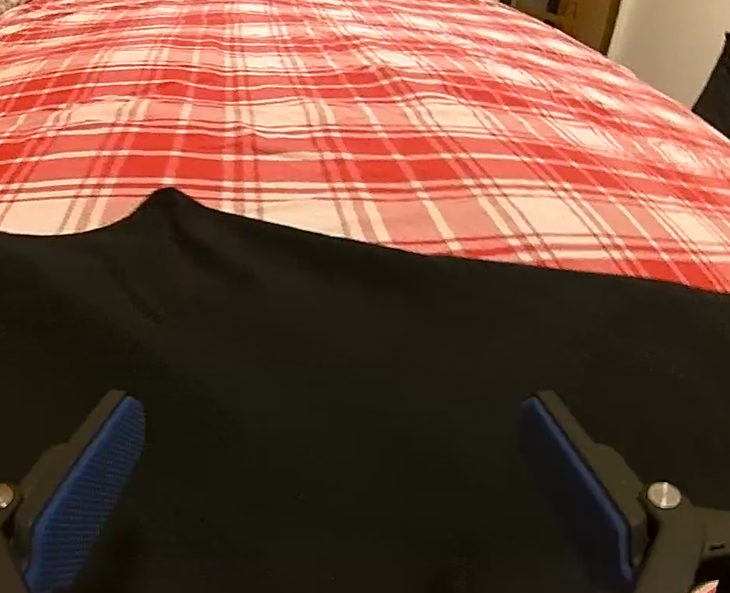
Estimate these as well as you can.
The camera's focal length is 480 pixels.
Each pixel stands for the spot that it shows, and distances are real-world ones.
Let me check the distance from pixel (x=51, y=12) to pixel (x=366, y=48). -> Roughly 732 millimetres.
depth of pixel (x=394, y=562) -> Roughly 136 millimetres.
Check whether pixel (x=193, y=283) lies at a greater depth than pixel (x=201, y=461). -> Yes.
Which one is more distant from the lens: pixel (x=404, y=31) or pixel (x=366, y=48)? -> Pixel (x=404, y=31).
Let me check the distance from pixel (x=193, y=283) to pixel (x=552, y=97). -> Roughly 538 millimetres.
